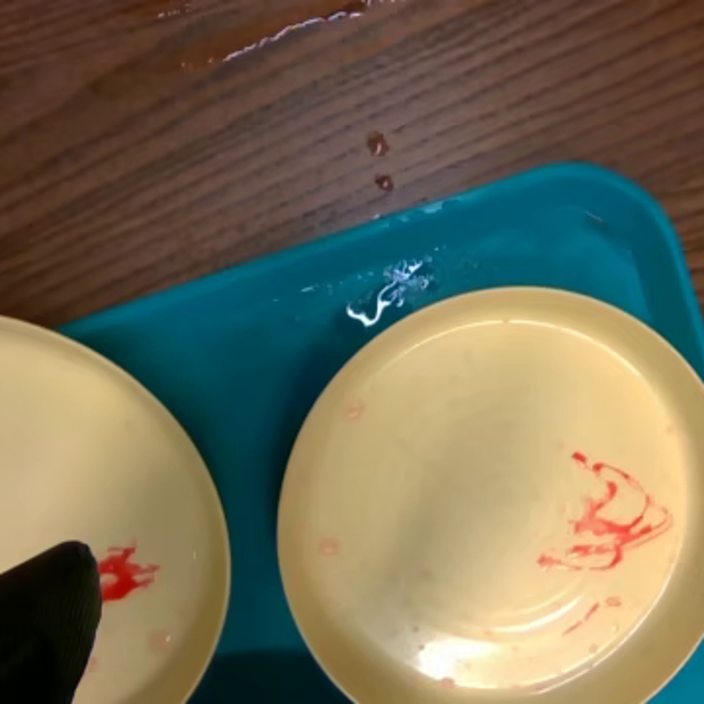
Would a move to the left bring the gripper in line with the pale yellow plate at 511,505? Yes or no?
No.

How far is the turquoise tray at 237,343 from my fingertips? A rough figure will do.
7 inches.

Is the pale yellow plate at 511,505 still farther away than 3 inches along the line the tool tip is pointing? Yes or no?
Yes.

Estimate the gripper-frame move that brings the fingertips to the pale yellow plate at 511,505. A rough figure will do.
Right 2 inches / down 4 inches / forward 6 inches.

